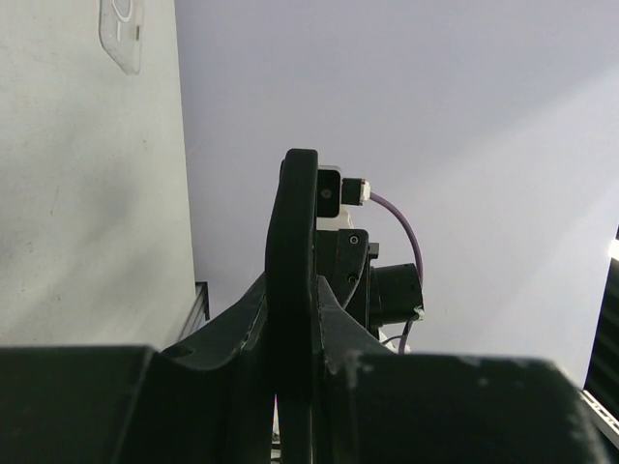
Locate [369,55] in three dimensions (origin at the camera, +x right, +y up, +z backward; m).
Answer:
(0.110, 0.319, -0.667)

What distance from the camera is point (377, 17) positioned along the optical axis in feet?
2.118

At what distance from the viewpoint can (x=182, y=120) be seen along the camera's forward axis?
2.099 ft

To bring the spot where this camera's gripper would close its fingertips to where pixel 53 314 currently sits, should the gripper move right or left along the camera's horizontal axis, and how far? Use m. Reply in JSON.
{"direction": "left", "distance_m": 0.192}

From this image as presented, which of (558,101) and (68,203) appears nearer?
(68,203)

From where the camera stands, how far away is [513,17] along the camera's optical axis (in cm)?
66.3

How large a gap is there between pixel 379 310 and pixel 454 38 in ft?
1.863

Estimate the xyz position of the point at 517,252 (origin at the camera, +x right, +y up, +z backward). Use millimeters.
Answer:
(464, -36, -833)

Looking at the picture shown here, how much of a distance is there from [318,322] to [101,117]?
14.19 inches

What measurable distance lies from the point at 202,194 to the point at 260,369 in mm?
684

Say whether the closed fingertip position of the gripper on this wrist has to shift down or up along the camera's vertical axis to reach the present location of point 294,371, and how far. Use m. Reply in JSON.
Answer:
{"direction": "down", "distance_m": 0.018}

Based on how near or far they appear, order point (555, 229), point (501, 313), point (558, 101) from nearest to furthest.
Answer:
1. point (558, 101)
2. point (555, 229)
3. point (501, 313)

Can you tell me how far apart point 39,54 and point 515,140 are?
76.8 centimetres

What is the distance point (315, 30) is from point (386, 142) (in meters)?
0.234

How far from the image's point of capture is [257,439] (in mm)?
87

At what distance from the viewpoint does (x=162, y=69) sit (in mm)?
534

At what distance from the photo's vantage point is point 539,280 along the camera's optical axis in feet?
2.828

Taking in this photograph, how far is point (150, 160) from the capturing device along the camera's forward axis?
0.493 m

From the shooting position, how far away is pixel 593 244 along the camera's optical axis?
0.841 meters

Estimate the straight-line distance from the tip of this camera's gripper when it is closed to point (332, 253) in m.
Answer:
0.126

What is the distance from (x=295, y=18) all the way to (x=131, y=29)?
315 mm

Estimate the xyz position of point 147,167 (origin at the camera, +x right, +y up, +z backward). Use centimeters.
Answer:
(-20.5, 8.8, -48.5)

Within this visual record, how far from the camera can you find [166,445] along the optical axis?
4.2 cm

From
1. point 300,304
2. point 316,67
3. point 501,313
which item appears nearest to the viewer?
point 300,304

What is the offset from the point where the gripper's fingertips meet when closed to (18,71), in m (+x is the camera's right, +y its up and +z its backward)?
(-0.187, 0.127, -0.101)

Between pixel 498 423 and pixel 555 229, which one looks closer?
pixel 498 423
